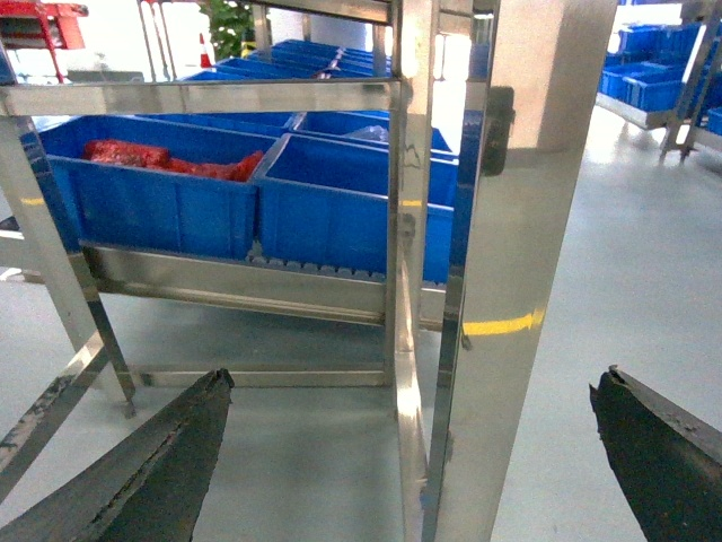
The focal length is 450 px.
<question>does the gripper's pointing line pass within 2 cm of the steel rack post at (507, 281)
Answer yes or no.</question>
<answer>no</answer>
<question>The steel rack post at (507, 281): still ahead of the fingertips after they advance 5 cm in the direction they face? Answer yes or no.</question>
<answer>yes</answer>
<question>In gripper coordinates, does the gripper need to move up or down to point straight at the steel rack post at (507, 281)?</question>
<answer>down</answer>
